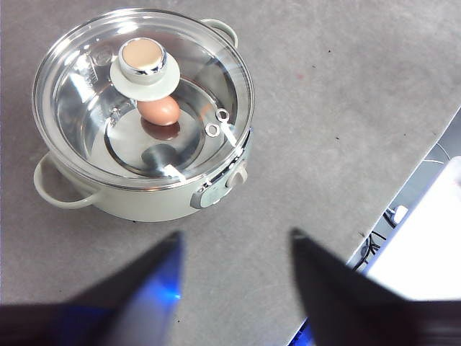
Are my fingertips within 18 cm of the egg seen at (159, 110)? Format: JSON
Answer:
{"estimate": false}
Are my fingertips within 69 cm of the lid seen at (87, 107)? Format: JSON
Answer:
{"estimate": true}
